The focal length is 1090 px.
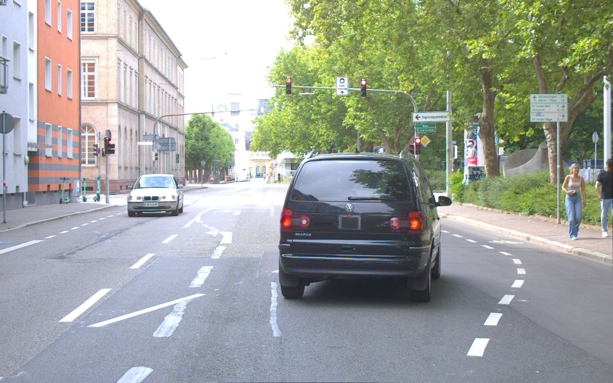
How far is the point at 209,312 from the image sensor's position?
11853mm

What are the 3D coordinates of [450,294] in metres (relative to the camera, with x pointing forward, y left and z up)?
(13.84, -1.85, -1.34)

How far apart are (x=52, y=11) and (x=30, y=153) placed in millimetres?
7010

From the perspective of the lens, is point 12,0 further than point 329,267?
Yes

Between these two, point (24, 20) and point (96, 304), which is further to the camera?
point (24, 20)

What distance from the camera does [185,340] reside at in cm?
987

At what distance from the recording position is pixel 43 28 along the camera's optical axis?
142 ft

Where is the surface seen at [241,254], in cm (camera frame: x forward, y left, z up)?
(1945, 112, -119)

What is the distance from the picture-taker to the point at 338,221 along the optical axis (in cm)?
1189

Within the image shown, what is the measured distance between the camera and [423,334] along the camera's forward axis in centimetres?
1021

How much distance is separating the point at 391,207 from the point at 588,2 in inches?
825

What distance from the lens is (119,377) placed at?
26.4 ft

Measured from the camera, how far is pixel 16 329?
1063 cm

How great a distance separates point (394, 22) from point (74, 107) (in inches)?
589

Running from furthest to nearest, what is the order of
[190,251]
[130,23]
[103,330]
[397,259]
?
1. [130,23]
2. [190,251]
3. [397,259]
4. [103,330]

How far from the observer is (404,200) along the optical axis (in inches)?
463

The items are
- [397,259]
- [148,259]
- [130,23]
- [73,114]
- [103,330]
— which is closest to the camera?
[103,330]

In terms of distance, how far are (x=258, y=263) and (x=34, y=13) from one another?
26266 millimetres

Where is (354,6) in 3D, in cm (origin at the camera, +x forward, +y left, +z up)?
(3845, -177, 634)

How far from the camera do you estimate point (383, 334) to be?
1032 centimetres

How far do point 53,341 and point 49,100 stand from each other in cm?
3554

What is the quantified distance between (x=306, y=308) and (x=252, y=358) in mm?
3309

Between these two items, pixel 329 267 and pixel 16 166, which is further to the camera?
pixel 16 166
